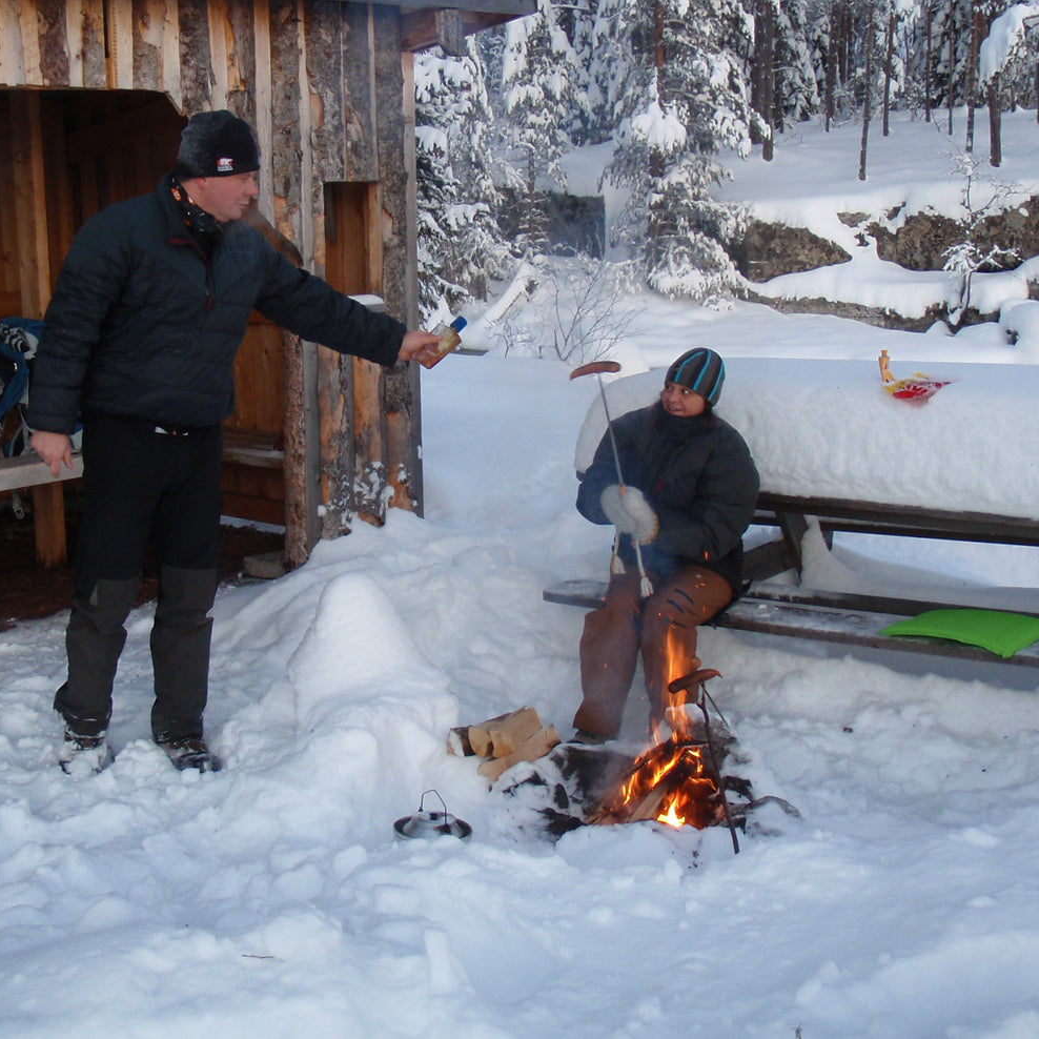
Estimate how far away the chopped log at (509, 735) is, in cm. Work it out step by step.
Edges: (471, 746), (541, 721)
Real size ≈ 26.3 cm
Size in pixels = √((541 - 471)² + (746 - 721)²) = 74 px
Focal length ≈ 1200 px
Distance from the camera = focal length × real size / size in pixels = 1200 × 26.3 / 74 = 426.5 cm
